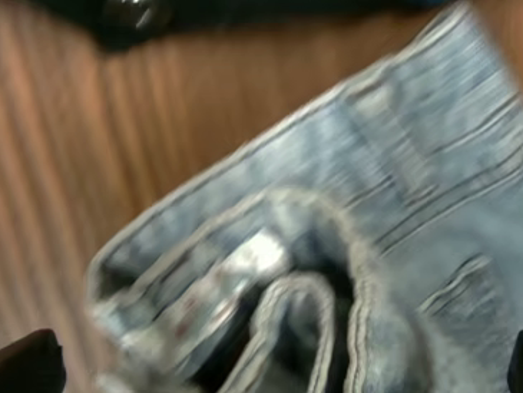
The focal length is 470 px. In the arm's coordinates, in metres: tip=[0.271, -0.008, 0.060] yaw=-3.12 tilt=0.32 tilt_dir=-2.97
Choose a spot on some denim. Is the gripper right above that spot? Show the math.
Denim: at (447, 258)
Where the gripper would land: (225, 216)
Error right in the image ≈ 0.090 m
Error up in the image ≈ -0.033 m
Image right, in the arm's axes = (cos(yaw), sin(yaw)) = (cos(-3.12), sin(-3.12)) = (-1.000, -0.022)
Image up, in the arm's axes = (-sin(yaw), cos(yaw)) = (0.022, -1.000)
Move = error right × image right + error up × image up = 0.090 × (-1.000, -0.022) + (-0.033) × (0.022, -1.000) = (-0.091, 0.031) m
New position = tip + move = (0.271, -0.008) + (-0.091, 0.031) = (0.180, 0.023) m
Distance to move = √((-0.091)² + 0.031²) = 0.096 m
Lined up (within 0.02 m)? 0.096 ≥ 0.02, so no
